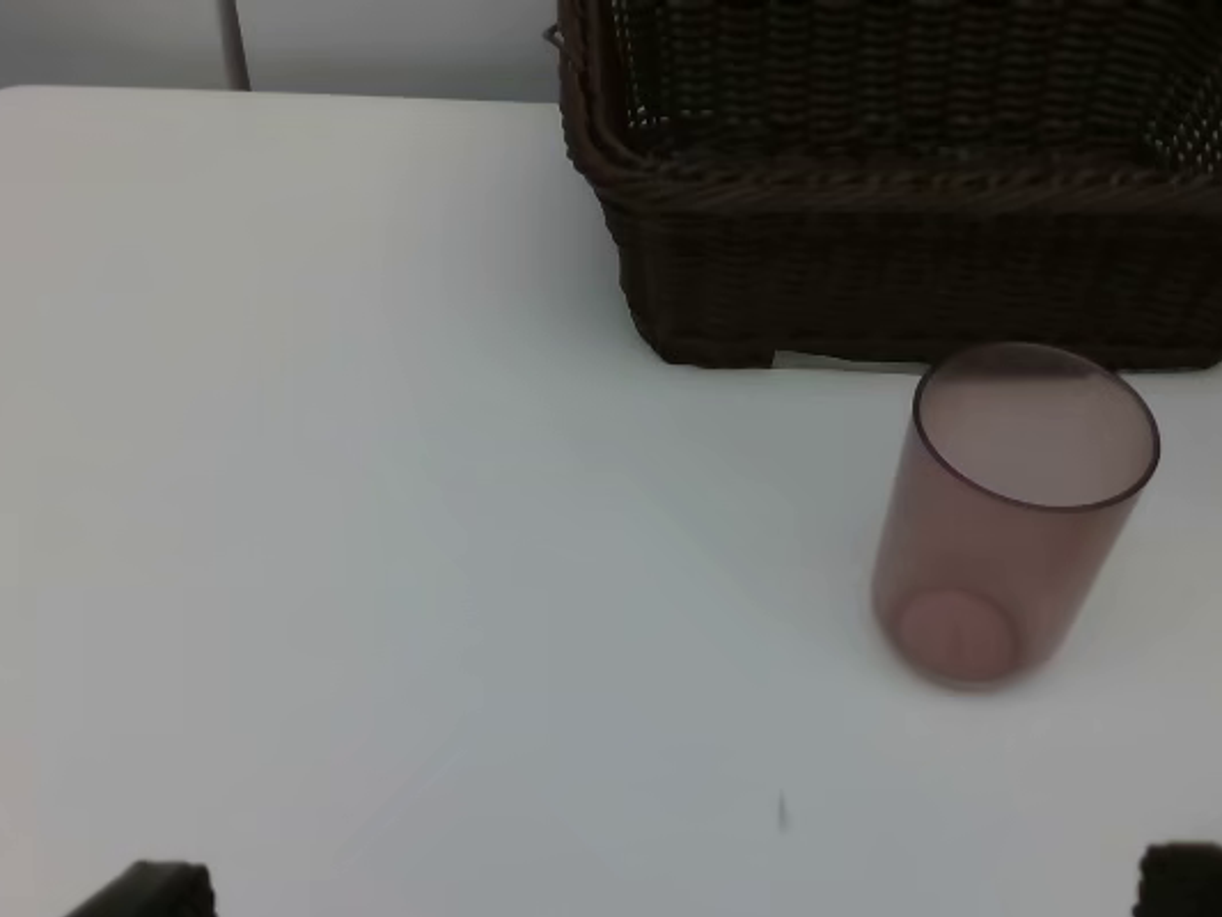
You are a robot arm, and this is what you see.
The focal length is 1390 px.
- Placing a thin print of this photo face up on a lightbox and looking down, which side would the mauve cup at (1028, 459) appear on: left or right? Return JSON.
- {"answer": "right"}
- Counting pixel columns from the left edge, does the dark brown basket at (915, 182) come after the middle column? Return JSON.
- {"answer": "yes"}
